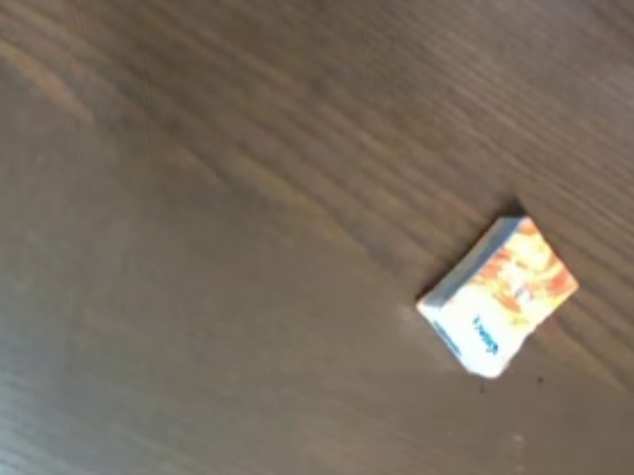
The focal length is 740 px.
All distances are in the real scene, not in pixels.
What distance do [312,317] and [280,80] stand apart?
0.412 feet

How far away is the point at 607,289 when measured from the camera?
0.46 metres

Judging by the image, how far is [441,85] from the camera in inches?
16.89

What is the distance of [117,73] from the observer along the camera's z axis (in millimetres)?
365

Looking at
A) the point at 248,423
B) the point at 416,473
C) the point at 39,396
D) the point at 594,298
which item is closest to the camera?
the point at 39,396

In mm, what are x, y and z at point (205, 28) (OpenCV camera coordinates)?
(-58, -107, 383)

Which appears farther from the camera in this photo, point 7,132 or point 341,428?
point 341,428

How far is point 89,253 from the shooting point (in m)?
0.35

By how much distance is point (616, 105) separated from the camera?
470 mm

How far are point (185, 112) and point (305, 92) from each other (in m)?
0.07

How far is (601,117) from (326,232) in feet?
0.61

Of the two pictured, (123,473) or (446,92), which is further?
(446,92)

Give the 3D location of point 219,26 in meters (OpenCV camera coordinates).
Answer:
(-0.052, -0.108, 0.386)

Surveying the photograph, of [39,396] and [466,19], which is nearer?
[39,396]

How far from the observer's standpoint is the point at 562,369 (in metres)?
0.45

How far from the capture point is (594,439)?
45.4 centimetres

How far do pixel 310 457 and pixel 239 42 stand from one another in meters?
0.22

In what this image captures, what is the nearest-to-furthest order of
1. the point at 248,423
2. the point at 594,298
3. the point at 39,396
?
1. the point at 39,396
2. the point at 248,423
3. the point at 594,298

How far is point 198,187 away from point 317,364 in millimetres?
113

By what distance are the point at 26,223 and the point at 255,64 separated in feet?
0.47

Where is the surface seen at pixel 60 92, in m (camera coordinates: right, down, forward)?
(-0.126, -0.071, 0.355)

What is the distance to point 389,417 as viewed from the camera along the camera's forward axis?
408 millimetres

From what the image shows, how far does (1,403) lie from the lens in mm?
336
